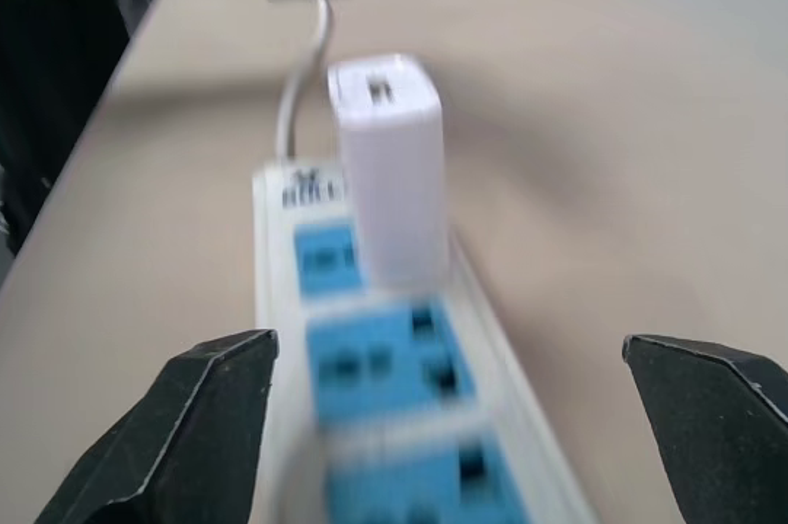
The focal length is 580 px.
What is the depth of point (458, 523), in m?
0.106
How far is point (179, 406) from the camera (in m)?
0.067
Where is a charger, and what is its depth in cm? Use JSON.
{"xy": [386, 179], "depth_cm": 13.4}
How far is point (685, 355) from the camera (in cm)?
8.5
